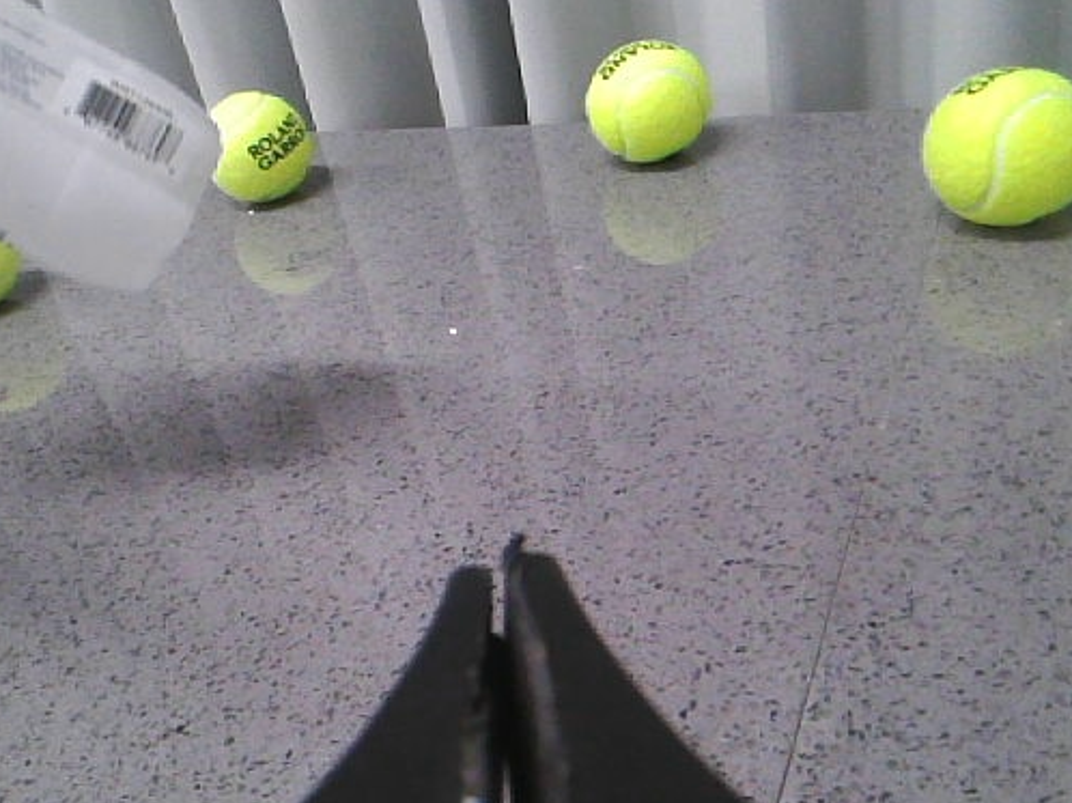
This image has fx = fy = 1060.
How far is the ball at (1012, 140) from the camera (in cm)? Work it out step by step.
Physical span ≈ 6.5 cm
Edges: (1012, 67), (1012, 224)
Apparent span = 224 - 67 = 157 px
Distance = focal length × physical span / apparent span = 1060 × 6.5 / 157 = 43.9 cm
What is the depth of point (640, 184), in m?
0.584
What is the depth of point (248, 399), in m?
0.464
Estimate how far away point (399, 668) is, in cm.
31.2
